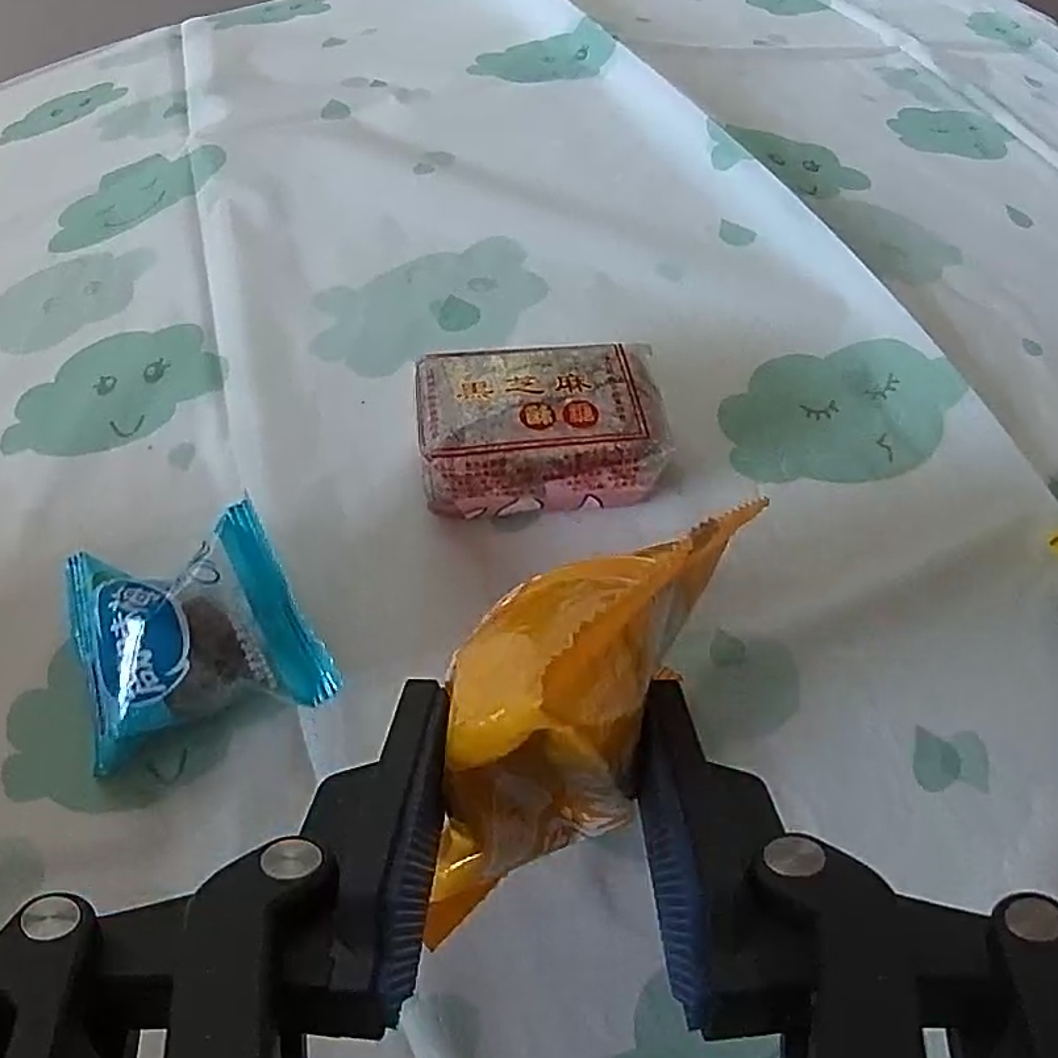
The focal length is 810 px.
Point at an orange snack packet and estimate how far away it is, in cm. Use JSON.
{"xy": [571, 671], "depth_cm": 9.7}
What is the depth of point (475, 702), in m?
0.099
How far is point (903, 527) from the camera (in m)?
0.177
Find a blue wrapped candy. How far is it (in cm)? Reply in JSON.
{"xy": [190, 638], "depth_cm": 13.1}
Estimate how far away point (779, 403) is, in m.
0.198
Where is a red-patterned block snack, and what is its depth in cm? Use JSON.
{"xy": [542, 425], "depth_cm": 16.1}
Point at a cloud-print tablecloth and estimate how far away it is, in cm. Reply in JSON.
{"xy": [813, 236], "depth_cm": 22.9}
